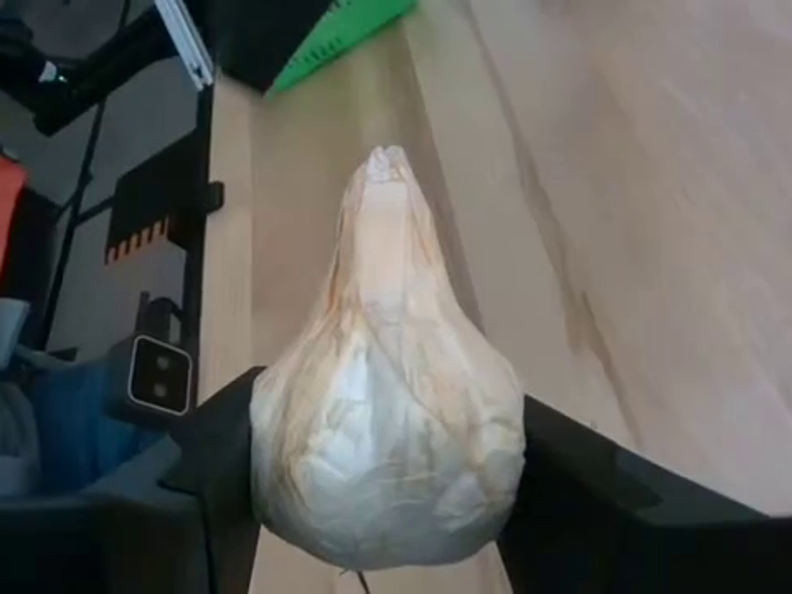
**Quick check: the green tray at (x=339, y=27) or the garlic bulb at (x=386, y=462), which is closer to the claw?**
It's the garlic bulb that's closer.

